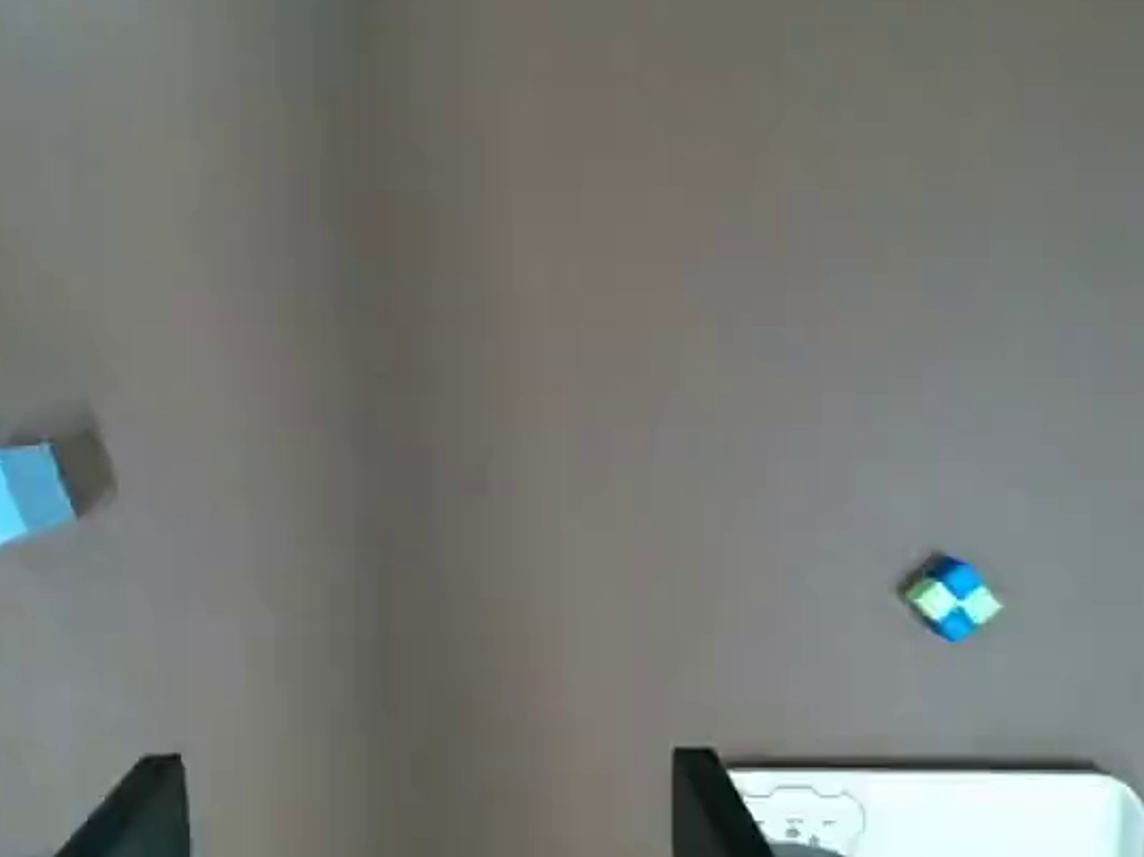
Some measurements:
How wide do my fingers need to spread to hold the puzzle cube at pixel x=951, y=597?
Answer:
It's about 5.0 cm across.
please estimate depth for the puzzle cube at pixel x=951, y=597
Answer:
Maybe 54.6 cm.
